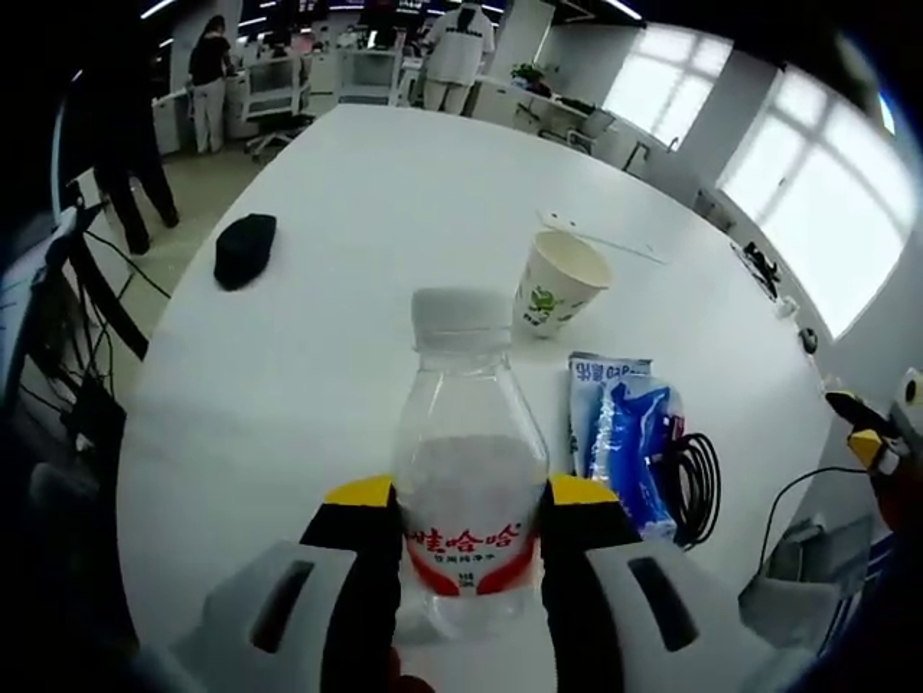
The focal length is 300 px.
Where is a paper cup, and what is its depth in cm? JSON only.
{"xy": [566, 273], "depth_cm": 21.4}
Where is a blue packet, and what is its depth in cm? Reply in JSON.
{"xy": [636, 422], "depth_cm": 21.9}
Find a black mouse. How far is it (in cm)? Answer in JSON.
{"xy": [245, 244], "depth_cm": 21.4}
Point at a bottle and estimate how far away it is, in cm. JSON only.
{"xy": [469, 451], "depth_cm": 8.2}
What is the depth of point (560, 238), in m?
0.246
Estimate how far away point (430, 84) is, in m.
1.767
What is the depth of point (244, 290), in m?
0.220
